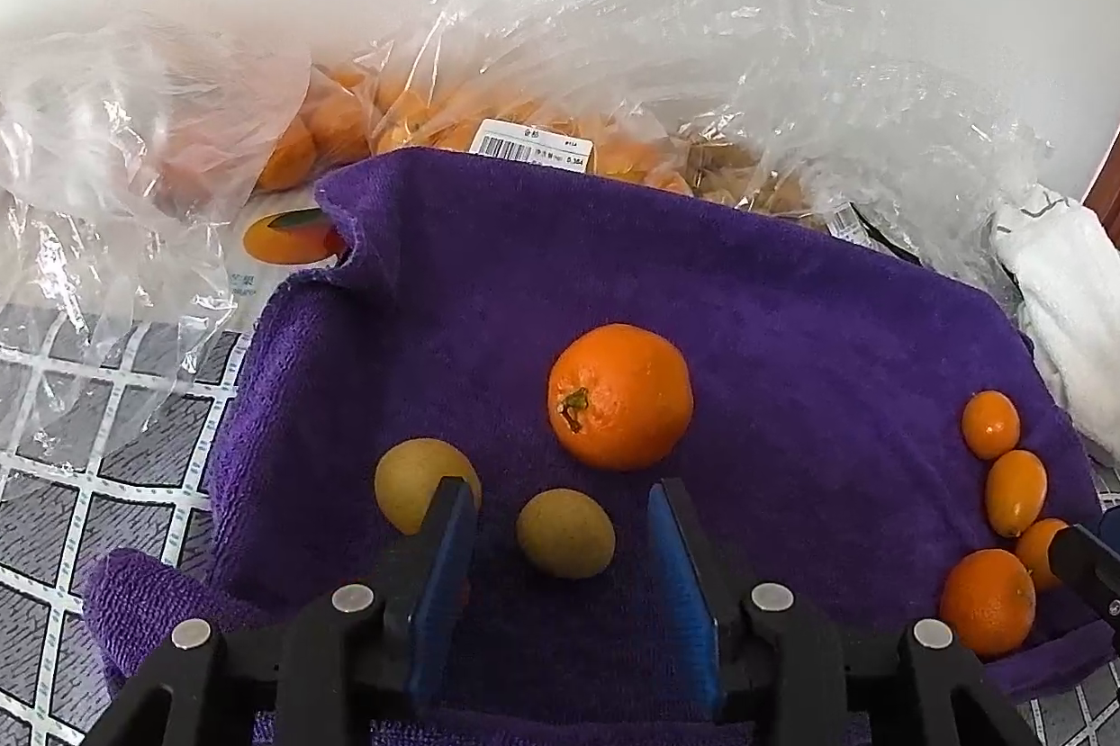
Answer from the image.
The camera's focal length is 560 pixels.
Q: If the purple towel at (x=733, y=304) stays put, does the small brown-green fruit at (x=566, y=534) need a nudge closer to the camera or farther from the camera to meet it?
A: farther
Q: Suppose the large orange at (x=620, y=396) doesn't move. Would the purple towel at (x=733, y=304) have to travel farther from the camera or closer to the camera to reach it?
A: closer
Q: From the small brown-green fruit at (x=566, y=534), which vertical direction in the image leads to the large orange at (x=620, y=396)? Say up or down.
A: up
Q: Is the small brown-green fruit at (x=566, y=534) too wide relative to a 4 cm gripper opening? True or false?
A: False.
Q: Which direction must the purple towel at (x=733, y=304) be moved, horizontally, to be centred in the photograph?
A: left
